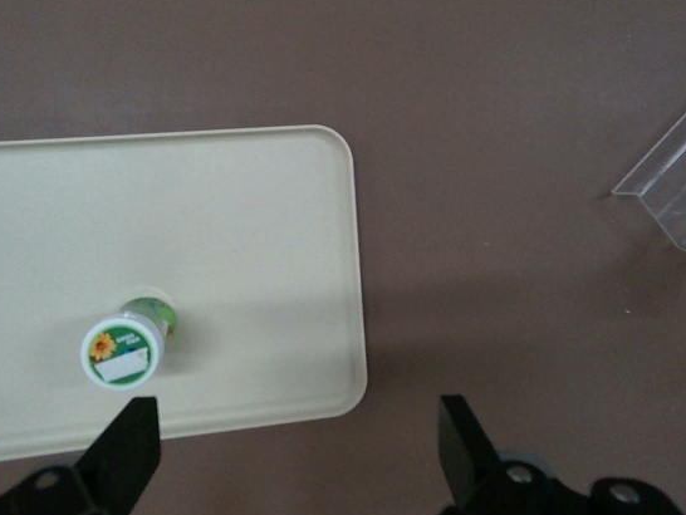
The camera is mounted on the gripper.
The arm's lateral step to align the jaws with the tray at [229, 225] is 0.083 meters left.
The tray at [229, 225] sits 0.435 meters from the camera.
